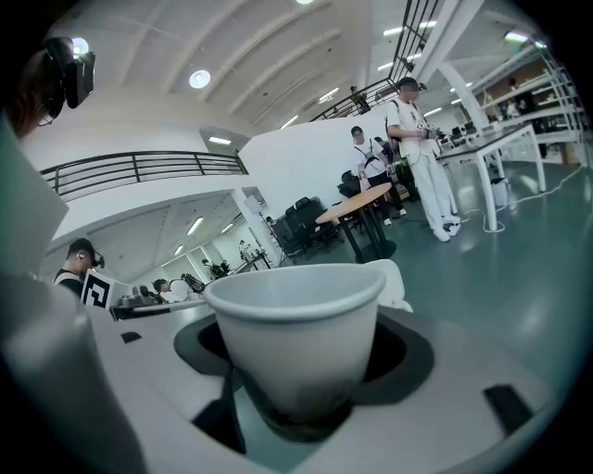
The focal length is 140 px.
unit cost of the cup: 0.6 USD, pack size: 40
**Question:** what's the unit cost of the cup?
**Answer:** 0.6 USD

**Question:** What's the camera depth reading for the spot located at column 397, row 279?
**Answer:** 1.6 feet

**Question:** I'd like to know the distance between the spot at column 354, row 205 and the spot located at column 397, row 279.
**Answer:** 3.0 feet

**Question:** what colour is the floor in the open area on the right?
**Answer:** Green, slightly teal

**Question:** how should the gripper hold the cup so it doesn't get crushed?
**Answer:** Light, even grip on its sides

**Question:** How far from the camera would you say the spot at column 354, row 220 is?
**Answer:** 9.2 feet

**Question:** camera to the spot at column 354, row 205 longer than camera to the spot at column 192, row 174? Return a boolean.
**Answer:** False

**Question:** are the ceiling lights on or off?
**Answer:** The ceiling lights are on.

